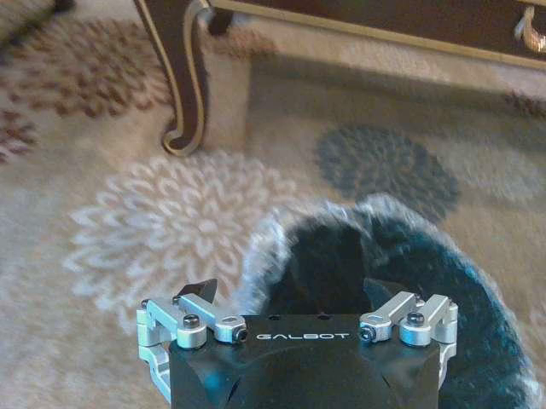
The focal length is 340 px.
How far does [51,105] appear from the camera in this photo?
776 mm

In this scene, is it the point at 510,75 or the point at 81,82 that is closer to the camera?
the point at 81,82

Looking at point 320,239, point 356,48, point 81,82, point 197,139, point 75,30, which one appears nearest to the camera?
point 320,239

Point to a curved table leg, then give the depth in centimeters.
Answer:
(182, 77), 61.0 centimeters

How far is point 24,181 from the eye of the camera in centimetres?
61.1

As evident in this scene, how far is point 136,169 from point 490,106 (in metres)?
1.228

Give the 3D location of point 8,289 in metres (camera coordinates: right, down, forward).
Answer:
(-0.382, 0.115, 0.477)

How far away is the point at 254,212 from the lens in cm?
66.2

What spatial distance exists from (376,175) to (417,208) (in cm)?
12.4

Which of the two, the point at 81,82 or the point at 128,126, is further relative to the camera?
the point at 81,82

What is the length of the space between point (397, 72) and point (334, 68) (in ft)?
0.880

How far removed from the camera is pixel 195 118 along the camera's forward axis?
0.672 metres

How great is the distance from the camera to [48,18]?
106.1cm

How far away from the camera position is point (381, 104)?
1073mm

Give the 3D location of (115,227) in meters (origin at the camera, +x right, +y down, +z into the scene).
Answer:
(-0.275, 0.032, 0.580)

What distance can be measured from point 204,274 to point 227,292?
5.0 centimetres

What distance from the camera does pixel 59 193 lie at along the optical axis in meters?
0.608

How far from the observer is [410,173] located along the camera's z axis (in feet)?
2.770
